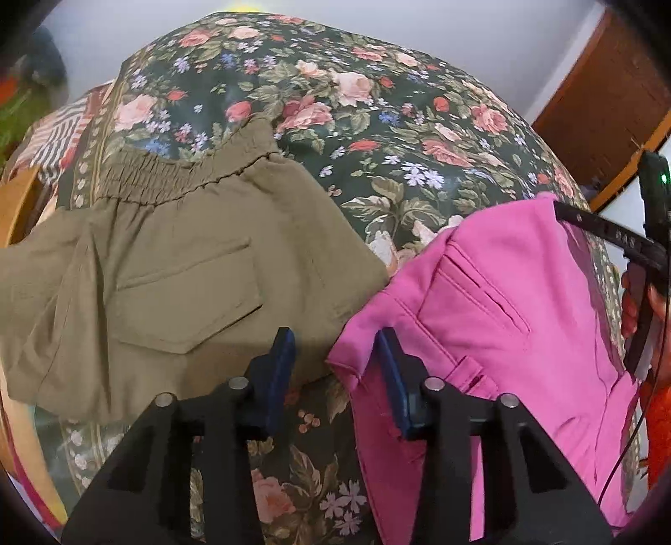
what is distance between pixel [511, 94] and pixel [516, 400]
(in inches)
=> Around 84.2 inches.
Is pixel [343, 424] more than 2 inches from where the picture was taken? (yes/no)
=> yes
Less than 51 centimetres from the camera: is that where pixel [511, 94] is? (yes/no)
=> no
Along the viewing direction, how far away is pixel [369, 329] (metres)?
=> 0.107 metres from the camera.
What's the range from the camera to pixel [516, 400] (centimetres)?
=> The depth is 6.1 centimetres.
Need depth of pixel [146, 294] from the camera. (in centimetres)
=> It's 13.5 centimetres away.
